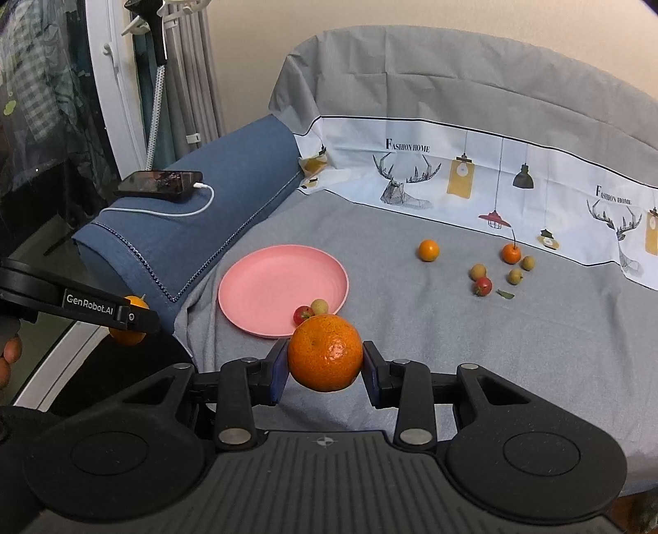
> Give the 3D distance separating the surface at (456,69) and the surface at (415,141). Use centimeters. Roughly is fine.
My estimate is 23 cm.
> the depth at the surface at (456,69) (centimeters)? Roughly is fine.
It's about 59 cm away.
> Range to the surface at (232,401) (centimeters)? Roughly is fine.
About 7 cm.
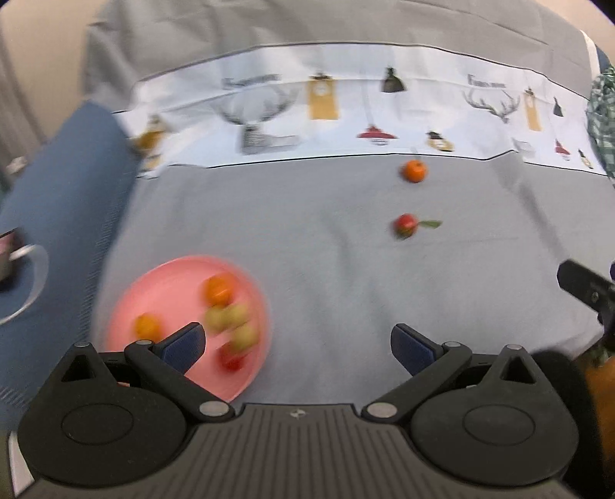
> Give the 3D distance separating the surface at (293,267) and the surface at (440,291). Use centimeters. Roughly is fine.
My estimate is 19 cm.
> the depth at the surface at (228,16) (centimeters)? Roughly is fine.
It's about 42 cm away.
> Range to the surface at (327,366) (centimeters)? Roughly is fine.
About 29 cm.
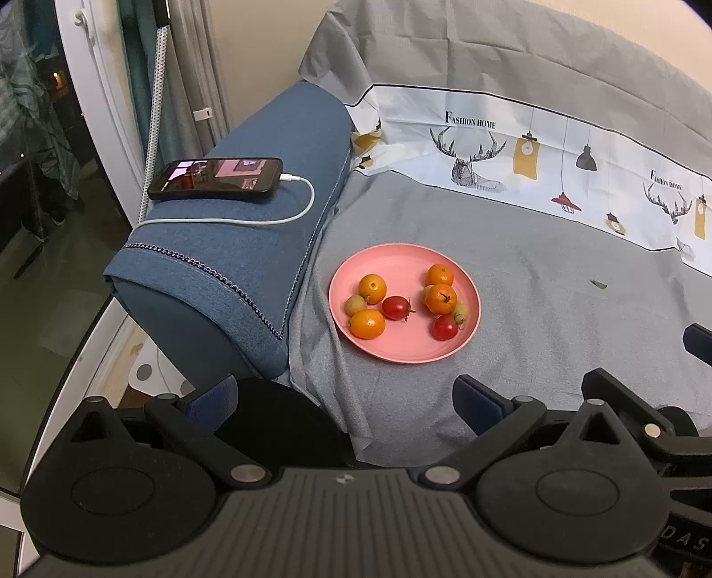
> Give the 3D distance separating the surface at (535,326) and the surface at (434,144). Use centimeters. Roughly is fine.
My estimate is 51 cm.
> the depth at the surface at (428,230) (centimeters)? Roughly is fine.
It's about 55 cm away.
> Range to the surface at (102,92) (centimeters)? Roughly is fine.
About 65 cm.
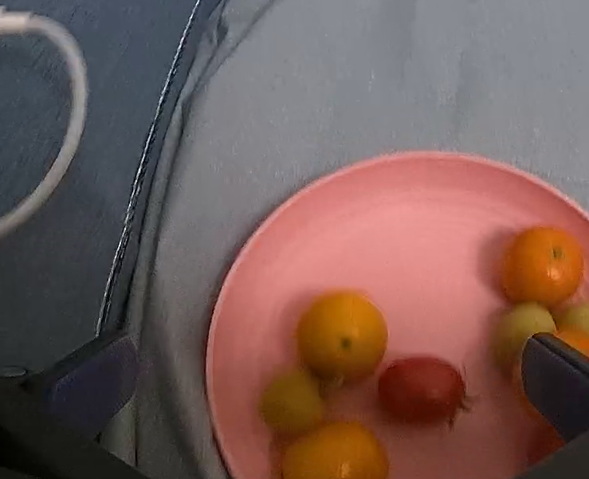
> Give the 3D distance separating the surface at (490,105) and the surface at (103,387). Use centimeters. Roughly is fine.
My estimate is 28 cm.
> the depth at the surface at (304,462) (centimeters)? Roughly is fine.
It's about 22 cm away.
> Range to the surface at (103,387) (centimeters)? Roughly is fine.
About 12 cm.
